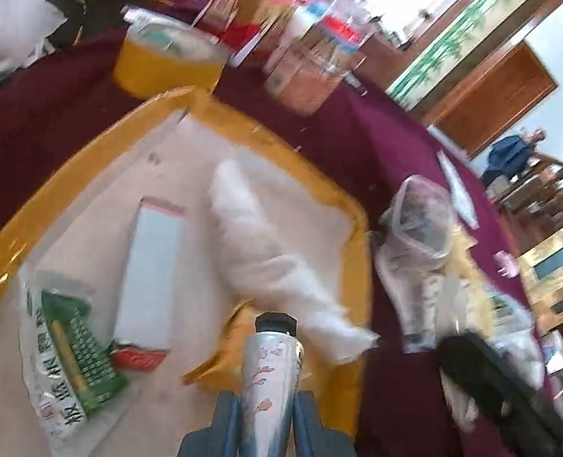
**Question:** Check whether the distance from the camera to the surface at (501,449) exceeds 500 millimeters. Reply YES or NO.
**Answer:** NO

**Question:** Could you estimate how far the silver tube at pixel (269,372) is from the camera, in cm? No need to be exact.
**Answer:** 11 centimeters

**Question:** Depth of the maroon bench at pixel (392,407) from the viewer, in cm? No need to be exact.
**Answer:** 24 centimeters

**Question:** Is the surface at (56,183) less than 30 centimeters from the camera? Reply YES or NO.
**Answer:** YES

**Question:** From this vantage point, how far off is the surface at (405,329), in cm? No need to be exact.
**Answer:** 30 centimeters

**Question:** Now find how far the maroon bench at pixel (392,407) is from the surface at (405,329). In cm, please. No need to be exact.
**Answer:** 8 centimeters

